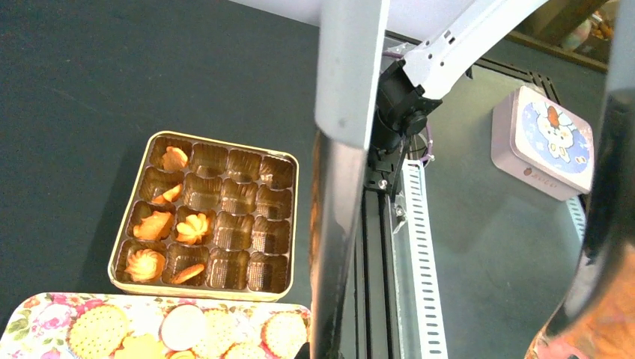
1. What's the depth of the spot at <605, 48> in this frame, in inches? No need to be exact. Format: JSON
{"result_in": 116}
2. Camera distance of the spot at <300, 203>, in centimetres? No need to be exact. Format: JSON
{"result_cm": 46}
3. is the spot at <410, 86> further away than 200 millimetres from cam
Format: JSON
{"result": true}
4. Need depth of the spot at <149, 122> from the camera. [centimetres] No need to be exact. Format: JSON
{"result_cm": 44}
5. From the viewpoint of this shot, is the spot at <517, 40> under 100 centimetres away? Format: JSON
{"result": false}
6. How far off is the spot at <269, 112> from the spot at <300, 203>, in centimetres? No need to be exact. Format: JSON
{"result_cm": 16}
